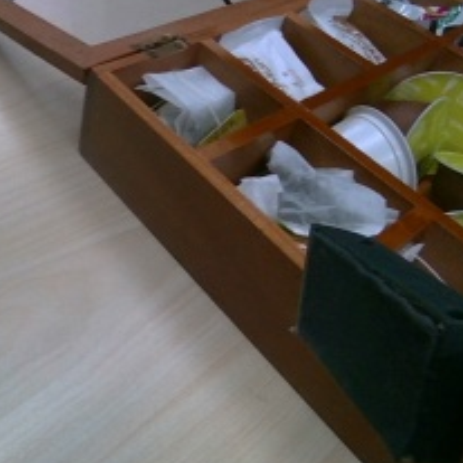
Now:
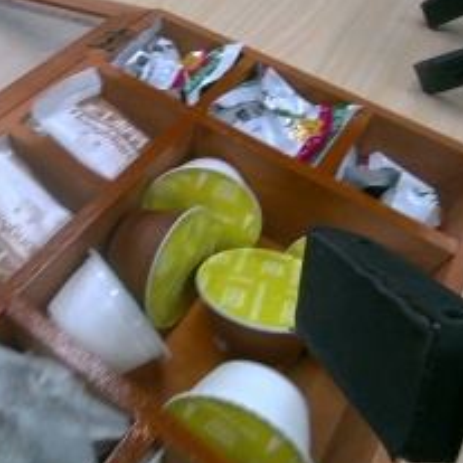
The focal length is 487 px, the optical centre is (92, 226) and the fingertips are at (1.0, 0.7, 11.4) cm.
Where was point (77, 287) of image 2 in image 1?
[347, 126]
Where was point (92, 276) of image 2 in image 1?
[362, 119]
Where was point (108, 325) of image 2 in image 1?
[379, 152]
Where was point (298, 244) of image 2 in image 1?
out of view
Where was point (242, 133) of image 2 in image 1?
out of view
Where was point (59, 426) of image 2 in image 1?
[352, 193]
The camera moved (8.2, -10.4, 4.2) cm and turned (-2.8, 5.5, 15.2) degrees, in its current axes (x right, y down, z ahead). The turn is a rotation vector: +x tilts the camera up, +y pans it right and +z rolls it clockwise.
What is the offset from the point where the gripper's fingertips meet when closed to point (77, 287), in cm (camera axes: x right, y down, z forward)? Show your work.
Match in image 1: (347, 126)
Lens distortion: small
Corrected for the turn = (347, 126) rotated by (2.8, -5.5, -15.2) degrees = (257, 50)
Parallax in y = 50 - 287 = -237 px
Pixels from centre = 50 - 226 = -176 px
Depth = (focal length · move down - pixels from centre · move ahead) / parallax = (487 · (-10.4) - (-176) · 4.2) / (-237) = (-5064.8 - (-739.2)) / (-237) = -4325.6 / (-237) = 18.3 cm
Right of the camera = (x - centre x) · depth / focal length = (77 - 92) · 18.3 / 487 = -0.6 cm
Down from the camera = (y - centre y) · depth / focal length = (287 - 226) · 18.3 / 487 = 2.3 cm
Offset = (right, down, depth) - fingertips = (-0.6, 2.3, 18.3) - (1.0, 0.7, 11.4) = (-1.6, 1.6, 6.9) cm
If I closed now, would that point be between the fingertips? no
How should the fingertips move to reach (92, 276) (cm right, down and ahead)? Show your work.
Match in image 1: (362, 119)
Lens distortion: small
Corrected for the turn = (362, 119) rotated by (2.8, -5.5, -15.2) degrees = (269, 40)
Parallax in y = 40 - 276 = -236 px
Pixels from centre = 40 - 226 = -186 px
Depth = (focal length · move down - pixels from centre · move ahead) / parallax = (487 · (-10.4) - (-186) · 4.2) / (-236) = (-5064.8 - (-781.2)) / (-236) = -4283.6 / (-236) = 18.2 cm
Right of the camera = (x - centre x) · depth / focal length = (92 - 92) · 18.2 / 487 = 0.0 cm
Down from the camera = (y - centre y) · depth / focal length = (276 - 226) · 18.2 / 487 = 1.9 cm
Offset = (right, down, depth) - fingertips = (0.0, 1.9, 18.2) - (1.0, 0.7, 11.4) = (-1.0, 1.2, 6.8) cm
If I closed now, would that point be between the fingertips? no
